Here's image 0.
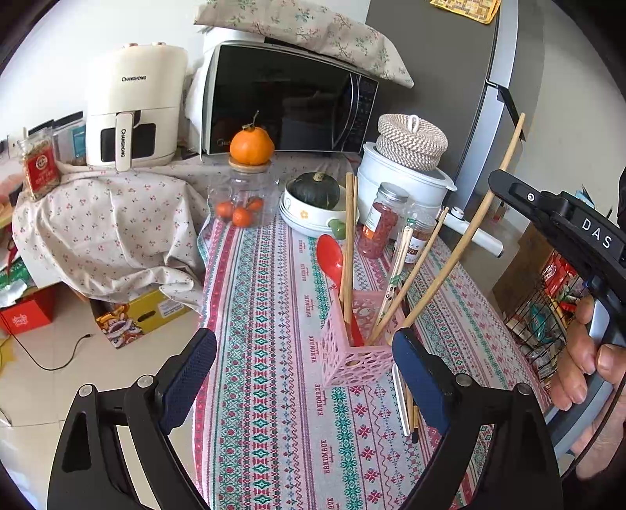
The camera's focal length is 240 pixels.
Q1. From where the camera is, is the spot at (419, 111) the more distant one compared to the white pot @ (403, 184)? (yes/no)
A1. Yes

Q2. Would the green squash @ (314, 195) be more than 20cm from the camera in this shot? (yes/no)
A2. Yes

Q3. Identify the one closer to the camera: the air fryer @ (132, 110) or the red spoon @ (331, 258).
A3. The red spoon

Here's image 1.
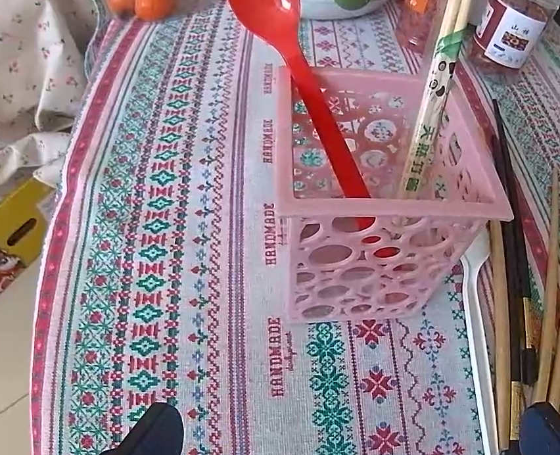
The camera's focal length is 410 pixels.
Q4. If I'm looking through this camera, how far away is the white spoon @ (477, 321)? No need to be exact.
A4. Approx. 20cm

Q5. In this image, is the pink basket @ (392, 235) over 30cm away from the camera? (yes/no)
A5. No

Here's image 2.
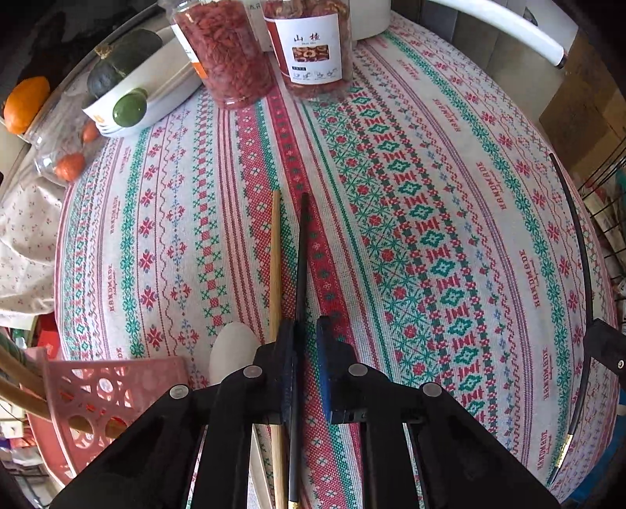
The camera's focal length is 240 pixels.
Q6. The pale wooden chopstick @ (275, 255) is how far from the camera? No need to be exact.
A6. Approx. 14cm

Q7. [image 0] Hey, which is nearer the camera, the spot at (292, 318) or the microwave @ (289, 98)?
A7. The spot at (292, 318)

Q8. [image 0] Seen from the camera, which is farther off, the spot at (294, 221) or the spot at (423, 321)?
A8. The spot at (294, 221)

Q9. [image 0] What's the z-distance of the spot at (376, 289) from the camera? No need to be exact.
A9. Approx. 41cm

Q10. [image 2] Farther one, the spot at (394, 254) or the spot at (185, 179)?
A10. The spot at (185, 179)

